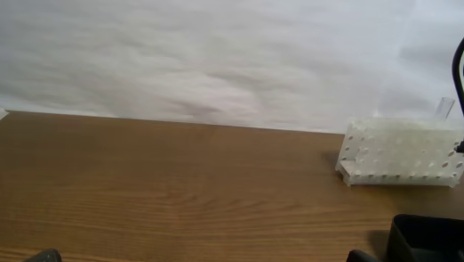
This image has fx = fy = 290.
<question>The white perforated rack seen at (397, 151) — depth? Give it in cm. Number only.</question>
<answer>42.3</answer>
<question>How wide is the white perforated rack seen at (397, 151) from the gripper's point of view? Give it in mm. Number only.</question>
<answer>99</answer>
